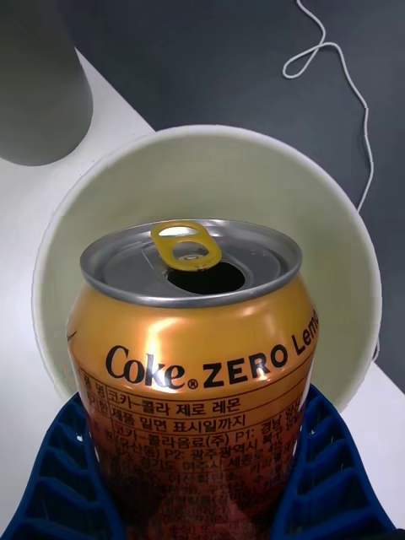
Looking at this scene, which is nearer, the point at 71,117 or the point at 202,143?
the point at 202,143

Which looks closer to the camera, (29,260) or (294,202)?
(294,202)

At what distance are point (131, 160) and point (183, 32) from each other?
1.081 metres

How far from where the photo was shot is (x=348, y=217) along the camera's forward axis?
19.5 centimetres

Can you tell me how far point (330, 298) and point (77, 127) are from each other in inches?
14.19

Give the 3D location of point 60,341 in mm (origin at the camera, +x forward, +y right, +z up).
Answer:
(206, -86, -43)

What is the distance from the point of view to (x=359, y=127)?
108.6 cm

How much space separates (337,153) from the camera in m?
1.076

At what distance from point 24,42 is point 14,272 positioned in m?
0.293

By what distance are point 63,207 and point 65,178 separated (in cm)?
29.1

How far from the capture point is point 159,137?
0.627 feet

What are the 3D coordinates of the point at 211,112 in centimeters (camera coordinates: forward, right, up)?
(103.5, 3.9, 50.2)

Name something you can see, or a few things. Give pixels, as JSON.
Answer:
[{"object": "can", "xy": [192, 355]}]

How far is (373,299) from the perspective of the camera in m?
0.195

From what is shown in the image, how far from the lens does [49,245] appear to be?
197 millimetres

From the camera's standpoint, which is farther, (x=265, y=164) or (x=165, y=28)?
(x=165, y=28)

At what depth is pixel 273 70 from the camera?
1.077 m

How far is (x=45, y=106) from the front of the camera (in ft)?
1.056
